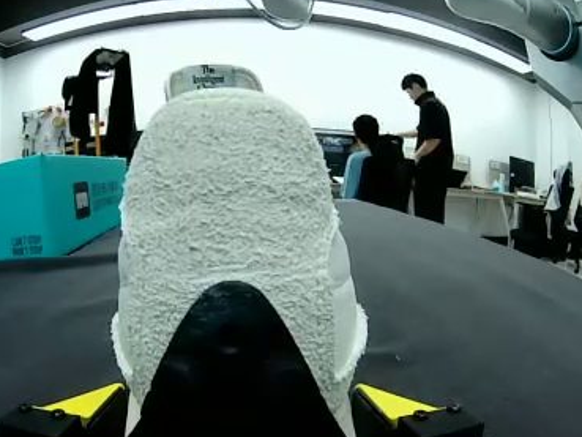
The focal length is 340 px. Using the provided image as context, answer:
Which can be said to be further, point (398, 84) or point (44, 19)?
point (398, 84)

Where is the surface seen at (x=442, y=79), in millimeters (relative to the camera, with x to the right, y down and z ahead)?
(1830, -1682, 3440)

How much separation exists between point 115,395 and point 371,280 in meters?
0.257

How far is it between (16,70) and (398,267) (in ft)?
14.010

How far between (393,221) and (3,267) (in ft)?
2.197

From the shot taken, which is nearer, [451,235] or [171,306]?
[171,306]

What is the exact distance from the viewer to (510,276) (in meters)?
0.312

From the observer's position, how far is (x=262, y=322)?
0.235 ft

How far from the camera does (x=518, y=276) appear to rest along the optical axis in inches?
12.32

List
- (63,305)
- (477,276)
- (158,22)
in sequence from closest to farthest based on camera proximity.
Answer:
(63,305)
(477,276)
(158,22)

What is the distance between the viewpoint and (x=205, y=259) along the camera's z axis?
0.255ft

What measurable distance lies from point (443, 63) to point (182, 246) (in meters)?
4.301

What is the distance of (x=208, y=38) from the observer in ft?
9.743

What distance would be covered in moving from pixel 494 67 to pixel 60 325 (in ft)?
16.425

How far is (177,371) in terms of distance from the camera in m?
0.064

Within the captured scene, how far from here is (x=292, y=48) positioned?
10.260 ft

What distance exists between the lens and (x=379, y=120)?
3357 millimetres

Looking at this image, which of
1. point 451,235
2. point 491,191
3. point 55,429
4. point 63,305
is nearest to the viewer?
point 55,429

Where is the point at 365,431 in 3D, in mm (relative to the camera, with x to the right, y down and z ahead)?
(24, 61, 83)

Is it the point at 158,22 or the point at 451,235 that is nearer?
the point at 451,235

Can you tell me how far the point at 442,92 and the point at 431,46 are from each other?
0.586 metres

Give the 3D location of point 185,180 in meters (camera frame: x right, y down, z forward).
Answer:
(-0.026, -0.010, 0.081)

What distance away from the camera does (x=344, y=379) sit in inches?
3.26
